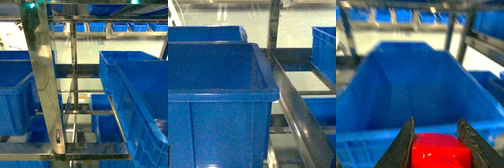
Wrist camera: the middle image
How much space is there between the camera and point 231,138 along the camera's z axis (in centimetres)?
38.6

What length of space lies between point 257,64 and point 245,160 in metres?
0.21

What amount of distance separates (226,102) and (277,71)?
0.54 metres

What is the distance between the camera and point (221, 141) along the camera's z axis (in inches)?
15.28

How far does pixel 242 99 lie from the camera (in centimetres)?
34.6

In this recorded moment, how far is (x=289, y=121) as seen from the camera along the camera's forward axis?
67.1 centimetres

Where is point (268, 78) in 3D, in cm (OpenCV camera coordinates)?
(2.7, -0.9, 40.0)

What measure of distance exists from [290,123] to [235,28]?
452 millimetres

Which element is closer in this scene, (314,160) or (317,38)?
(314,160)

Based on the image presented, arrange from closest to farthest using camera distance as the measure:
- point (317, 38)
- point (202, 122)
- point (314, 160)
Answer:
point (202, 122)
point (314, 160)
point (317, 38)

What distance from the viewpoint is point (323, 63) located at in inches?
35.76

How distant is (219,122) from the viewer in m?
0.37

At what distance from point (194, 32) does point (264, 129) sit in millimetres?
651

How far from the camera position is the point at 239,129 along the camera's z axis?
37.9cm

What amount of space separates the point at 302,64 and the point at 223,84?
0.49 m

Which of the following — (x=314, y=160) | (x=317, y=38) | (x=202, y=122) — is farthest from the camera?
(x=317, y=38)

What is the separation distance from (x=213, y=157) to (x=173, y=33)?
2.203 feet

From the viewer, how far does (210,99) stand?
0.34 meters

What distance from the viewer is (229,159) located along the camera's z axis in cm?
40.5

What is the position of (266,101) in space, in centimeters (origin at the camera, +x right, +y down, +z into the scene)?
(2.1, 2.5, 35.0)

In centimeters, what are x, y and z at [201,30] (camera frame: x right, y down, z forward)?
(-20.2, -21.2, 91.1)
